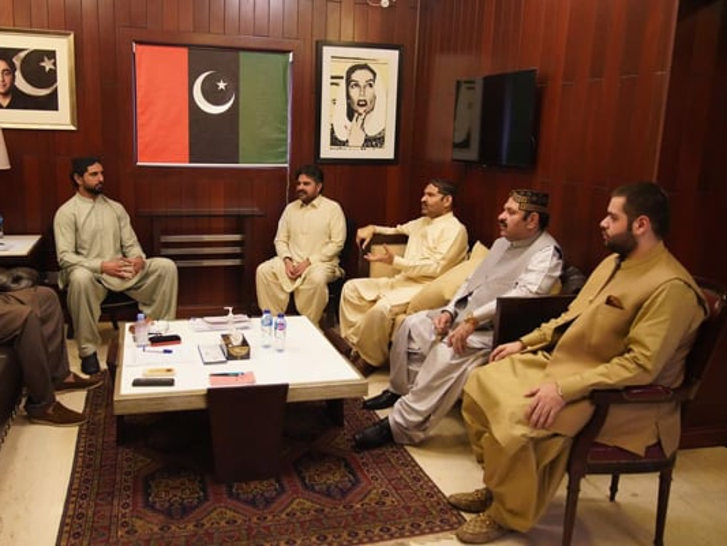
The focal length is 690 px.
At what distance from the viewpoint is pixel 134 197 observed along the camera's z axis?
4.83 m

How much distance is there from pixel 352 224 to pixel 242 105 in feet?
3.92

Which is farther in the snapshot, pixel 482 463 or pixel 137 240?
pixel 137 240

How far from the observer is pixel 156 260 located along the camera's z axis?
4.33 metres

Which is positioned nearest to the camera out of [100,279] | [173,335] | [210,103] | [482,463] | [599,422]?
[599,422]

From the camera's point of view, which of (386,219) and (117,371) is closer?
(117,371)

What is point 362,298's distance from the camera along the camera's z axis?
4231 millimetres

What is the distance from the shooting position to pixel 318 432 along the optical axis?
10.7ft

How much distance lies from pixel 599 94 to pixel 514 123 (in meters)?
0.60

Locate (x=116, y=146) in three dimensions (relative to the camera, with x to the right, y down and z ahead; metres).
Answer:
(-1.74, -0.89, 4.73)

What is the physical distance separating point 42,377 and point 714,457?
123 inches

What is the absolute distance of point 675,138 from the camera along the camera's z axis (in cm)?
295

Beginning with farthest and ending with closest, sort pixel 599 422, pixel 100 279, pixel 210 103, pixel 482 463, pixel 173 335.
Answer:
pixel 210 103 → pixel 100 279 → pixel 173 335 → pixel 482 463 → pixel 599 422

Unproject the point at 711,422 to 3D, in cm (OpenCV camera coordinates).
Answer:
(161, 70, 331)

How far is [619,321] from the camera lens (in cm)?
241

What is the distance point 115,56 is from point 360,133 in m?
1.85

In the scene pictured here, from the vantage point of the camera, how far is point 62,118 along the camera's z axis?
4.57m

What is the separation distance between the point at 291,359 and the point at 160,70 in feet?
8.88

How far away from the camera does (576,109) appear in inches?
136

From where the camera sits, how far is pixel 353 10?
5080 mm

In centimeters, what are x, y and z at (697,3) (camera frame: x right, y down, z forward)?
(133, -108, 284)

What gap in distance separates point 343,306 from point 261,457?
1.70 m

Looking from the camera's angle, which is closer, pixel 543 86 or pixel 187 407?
pixel 187 407
